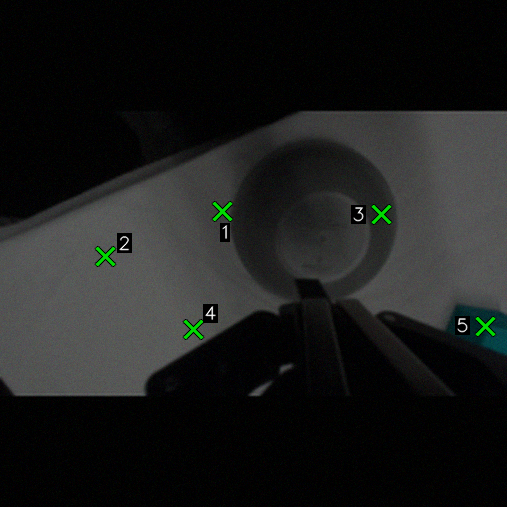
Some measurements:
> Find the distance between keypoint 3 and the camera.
25.9 cm
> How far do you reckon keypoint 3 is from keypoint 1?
15.9 cm
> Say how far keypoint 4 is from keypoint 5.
31.9 cm
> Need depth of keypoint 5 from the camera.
28.2 cm
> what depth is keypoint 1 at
29.6 cm
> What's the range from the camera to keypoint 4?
33.8 cm
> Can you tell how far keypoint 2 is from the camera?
31.4 cm
